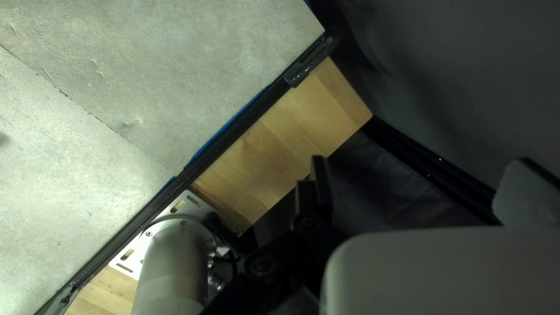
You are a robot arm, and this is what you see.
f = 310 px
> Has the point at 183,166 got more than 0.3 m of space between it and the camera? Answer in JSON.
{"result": true}
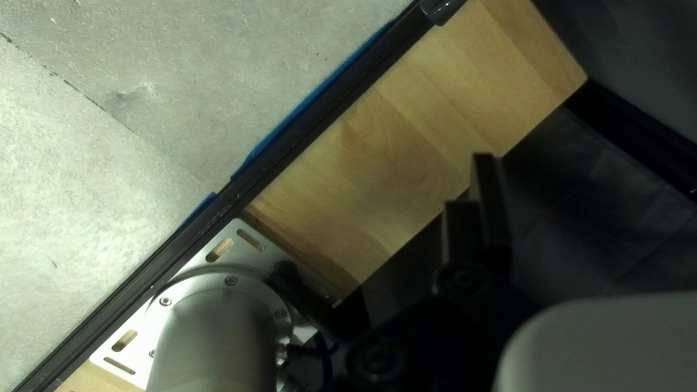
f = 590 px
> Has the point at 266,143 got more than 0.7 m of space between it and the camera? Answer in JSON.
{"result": false}
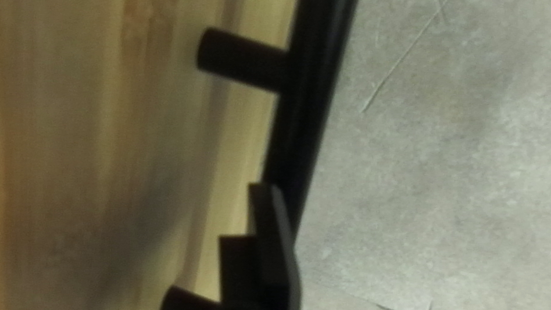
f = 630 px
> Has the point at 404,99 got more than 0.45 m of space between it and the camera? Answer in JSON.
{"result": false}
